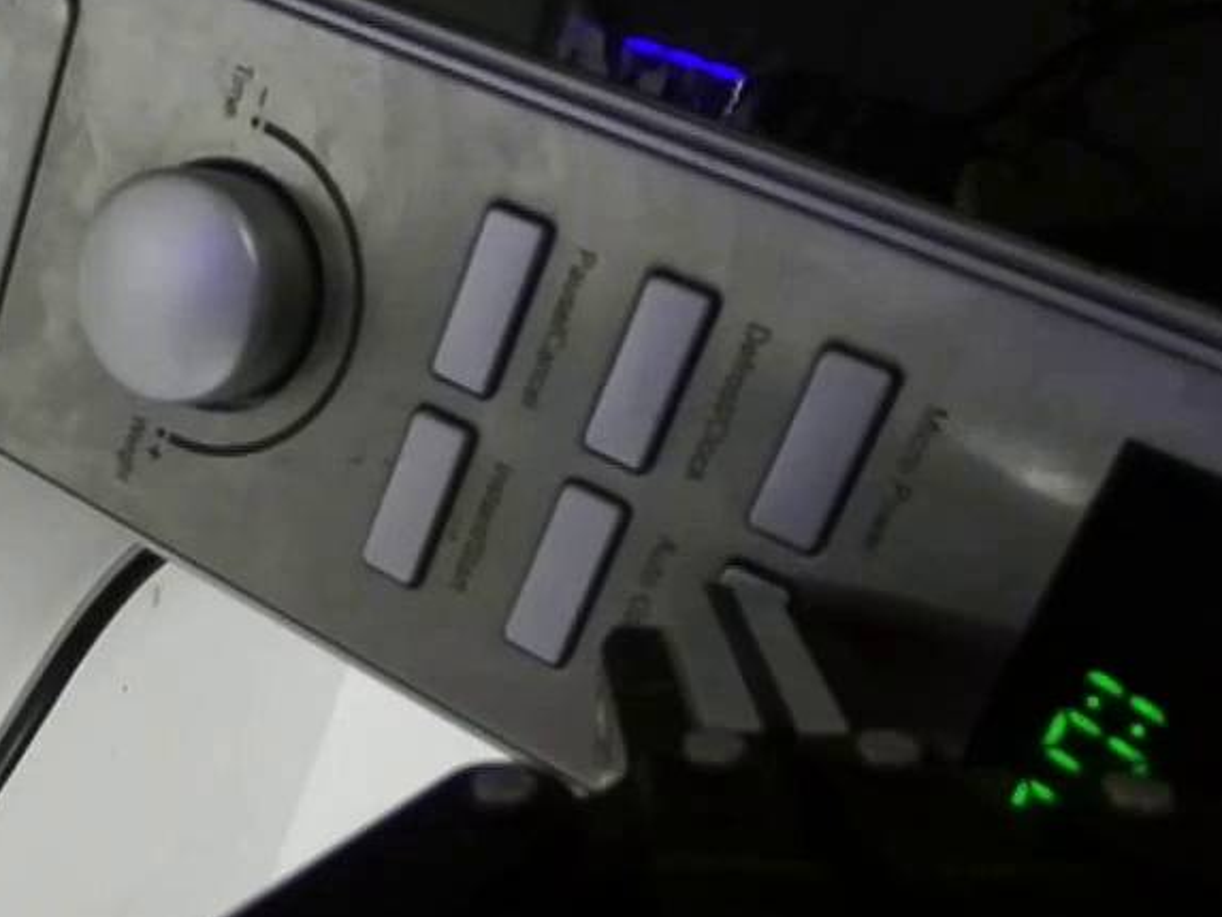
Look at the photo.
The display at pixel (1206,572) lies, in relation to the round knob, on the right side of it in the image.
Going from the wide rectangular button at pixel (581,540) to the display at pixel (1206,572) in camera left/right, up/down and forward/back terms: 6.0 cm right, 0.3 cm down and 2.8 cm back.
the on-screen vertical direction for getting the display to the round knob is up
